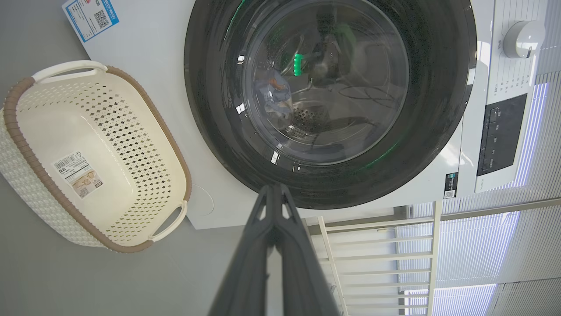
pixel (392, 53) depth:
32.8 centimetres
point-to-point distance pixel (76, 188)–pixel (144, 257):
20.5 centimetres
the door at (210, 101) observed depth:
38.1 centimetres
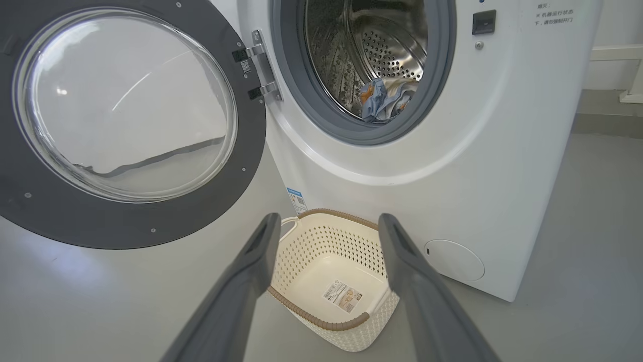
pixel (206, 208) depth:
50.4 centimetres
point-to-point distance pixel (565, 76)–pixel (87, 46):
58.3 centimetres
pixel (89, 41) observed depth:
33.2 centimetres
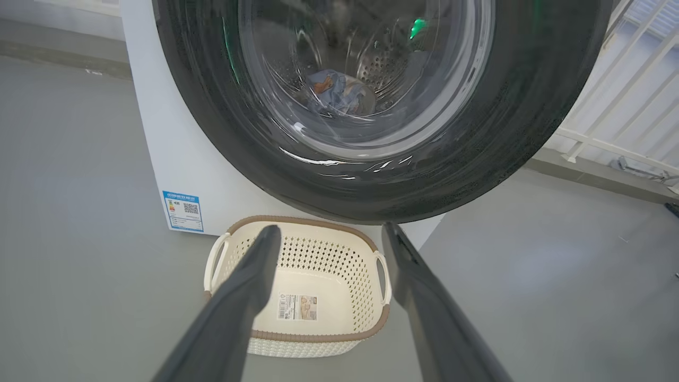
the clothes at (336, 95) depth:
45.9 centimetres
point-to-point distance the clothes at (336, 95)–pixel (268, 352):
42.3 centimetres
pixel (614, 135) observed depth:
135.9 centimetres
